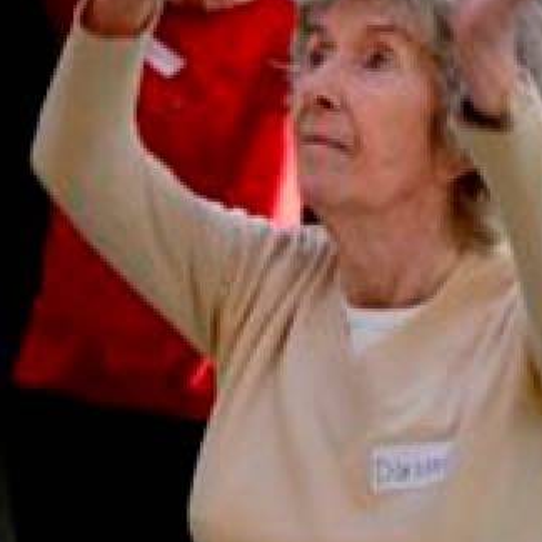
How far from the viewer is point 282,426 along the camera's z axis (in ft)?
17.4

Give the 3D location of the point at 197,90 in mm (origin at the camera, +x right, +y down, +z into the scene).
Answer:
(-98, -241, 7800)

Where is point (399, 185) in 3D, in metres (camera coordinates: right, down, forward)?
(0.12, -0.08, 5.38)

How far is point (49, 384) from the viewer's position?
25.8ft

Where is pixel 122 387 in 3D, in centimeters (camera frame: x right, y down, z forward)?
(-20, 16, 783)

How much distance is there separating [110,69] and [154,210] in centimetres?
30

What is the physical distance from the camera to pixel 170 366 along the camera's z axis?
25.5 ft

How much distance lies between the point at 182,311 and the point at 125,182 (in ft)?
0.59

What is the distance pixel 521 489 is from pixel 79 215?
1.96 ft

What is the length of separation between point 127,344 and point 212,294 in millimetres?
2175

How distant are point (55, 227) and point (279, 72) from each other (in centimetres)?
47

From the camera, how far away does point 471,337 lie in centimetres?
534

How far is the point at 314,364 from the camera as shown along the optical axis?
5.37m

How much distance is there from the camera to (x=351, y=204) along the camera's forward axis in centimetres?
538

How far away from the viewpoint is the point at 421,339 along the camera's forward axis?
5.34 metres

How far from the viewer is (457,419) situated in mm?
5219

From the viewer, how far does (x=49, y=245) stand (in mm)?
8096

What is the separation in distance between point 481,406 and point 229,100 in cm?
261
